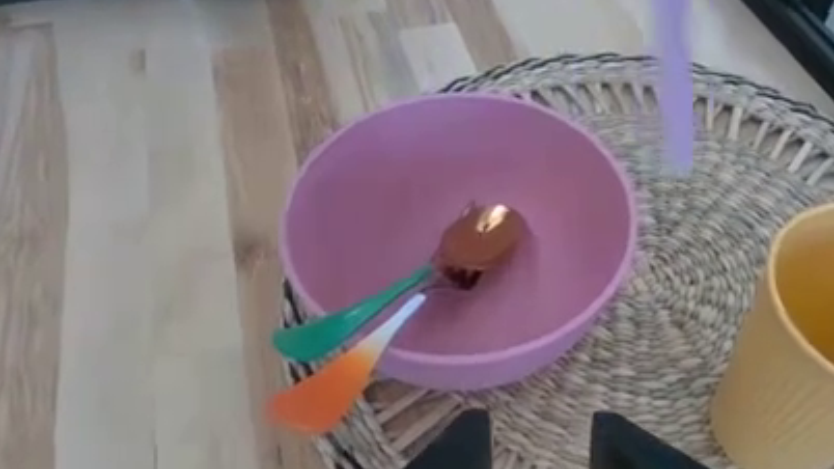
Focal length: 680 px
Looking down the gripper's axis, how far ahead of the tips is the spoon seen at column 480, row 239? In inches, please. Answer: Approximately 9.1 in.
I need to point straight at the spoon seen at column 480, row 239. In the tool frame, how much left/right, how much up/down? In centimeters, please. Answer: Shift 1.1 cm to the left and 2.5 cm down.
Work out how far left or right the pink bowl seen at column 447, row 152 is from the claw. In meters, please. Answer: Best guess: 0.028 m to the left.
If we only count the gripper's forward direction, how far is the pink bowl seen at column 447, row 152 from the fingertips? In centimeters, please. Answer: Approximately 25.1 cm.
